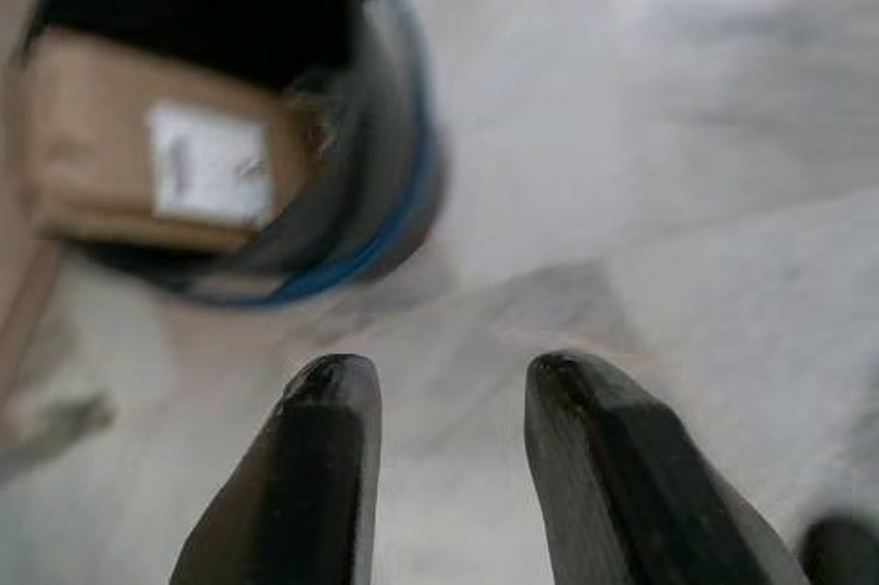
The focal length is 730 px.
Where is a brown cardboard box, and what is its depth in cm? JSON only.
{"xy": [86, 98], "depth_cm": 52.2}
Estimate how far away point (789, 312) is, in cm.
58.9
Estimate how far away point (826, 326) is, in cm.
57.8
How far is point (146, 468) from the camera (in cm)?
82.9
